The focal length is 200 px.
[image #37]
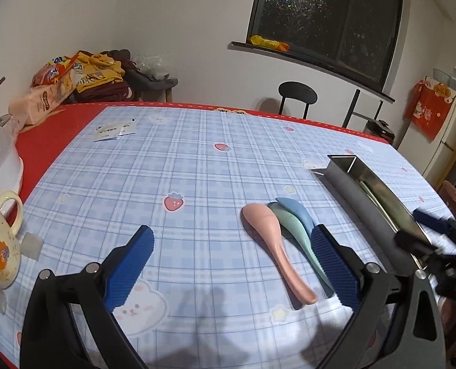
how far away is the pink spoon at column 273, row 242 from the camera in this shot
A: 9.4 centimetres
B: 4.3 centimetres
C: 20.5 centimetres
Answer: C
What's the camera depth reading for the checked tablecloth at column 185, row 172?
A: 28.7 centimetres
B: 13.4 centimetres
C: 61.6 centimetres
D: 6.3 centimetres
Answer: A
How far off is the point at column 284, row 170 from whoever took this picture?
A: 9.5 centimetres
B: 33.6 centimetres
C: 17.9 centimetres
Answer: B
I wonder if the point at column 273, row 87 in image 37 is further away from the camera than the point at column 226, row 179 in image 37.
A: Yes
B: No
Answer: A
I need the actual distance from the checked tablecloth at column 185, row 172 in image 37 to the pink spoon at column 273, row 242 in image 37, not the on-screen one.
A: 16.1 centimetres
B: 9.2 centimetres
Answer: A
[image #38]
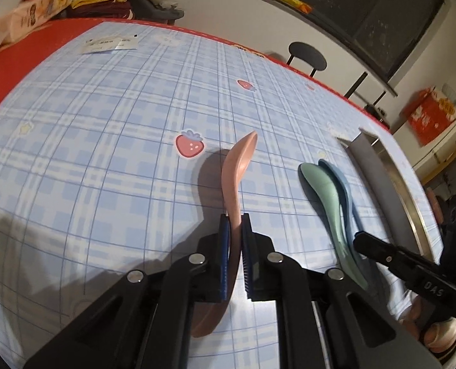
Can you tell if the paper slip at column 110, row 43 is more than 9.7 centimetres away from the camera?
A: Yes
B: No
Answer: A
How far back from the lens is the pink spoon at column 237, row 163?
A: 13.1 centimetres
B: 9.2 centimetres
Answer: A
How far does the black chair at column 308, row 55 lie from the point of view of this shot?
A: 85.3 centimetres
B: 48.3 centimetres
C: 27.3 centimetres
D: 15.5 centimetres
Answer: A
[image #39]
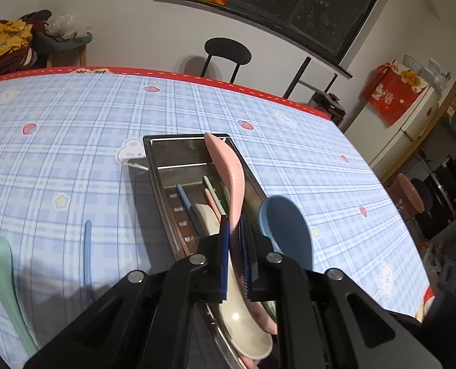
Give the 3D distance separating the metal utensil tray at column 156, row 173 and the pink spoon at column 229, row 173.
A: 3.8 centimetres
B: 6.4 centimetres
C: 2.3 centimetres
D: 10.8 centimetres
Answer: B
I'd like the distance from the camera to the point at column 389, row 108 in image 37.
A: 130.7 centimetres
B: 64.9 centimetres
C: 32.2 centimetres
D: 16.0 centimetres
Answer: A
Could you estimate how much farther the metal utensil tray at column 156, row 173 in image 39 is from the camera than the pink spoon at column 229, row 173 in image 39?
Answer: 2.5 centimetres
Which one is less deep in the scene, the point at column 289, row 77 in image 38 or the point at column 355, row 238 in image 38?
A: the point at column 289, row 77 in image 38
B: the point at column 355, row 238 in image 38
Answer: B
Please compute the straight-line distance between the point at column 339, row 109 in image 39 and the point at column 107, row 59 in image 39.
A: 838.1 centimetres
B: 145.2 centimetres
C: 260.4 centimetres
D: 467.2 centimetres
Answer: B
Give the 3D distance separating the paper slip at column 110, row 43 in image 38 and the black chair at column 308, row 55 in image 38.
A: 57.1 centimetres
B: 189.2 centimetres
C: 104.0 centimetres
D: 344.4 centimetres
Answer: C
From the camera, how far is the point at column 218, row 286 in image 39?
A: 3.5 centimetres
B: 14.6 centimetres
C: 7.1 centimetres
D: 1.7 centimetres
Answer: C
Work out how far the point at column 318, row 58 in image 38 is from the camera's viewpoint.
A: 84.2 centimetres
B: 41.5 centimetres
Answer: A
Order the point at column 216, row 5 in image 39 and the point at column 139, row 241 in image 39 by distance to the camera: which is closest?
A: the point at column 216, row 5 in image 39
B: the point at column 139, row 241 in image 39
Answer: B
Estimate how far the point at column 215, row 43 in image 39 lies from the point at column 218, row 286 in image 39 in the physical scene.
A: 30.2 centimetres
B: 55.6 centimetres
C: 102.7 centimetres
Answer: C
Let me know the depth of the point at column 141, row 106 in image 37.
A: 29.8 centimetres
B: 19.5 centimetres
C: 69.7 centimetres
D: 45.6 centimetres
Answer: D
